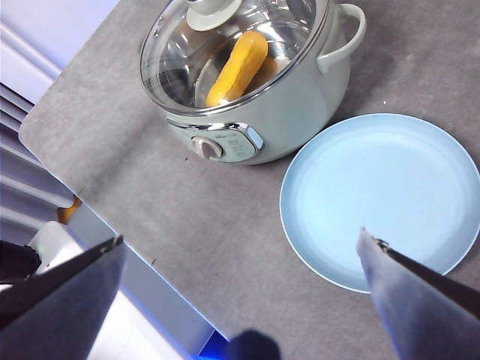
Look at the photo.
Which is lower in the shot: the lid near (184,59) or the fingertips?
The fingertips
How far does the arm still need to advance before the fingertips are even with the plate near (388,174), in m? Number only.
0.239
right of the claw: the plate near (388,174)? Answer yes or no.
Yes
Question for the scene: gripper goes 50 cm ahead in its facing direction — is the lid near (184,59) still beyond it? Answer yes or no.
No
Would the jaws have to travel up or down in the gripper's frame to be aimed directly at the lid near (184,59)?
up
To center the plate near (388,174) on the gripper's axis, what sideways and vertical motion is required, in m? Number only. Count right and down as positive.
[0.160, 0.060]
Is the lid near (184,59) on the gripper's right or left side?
left
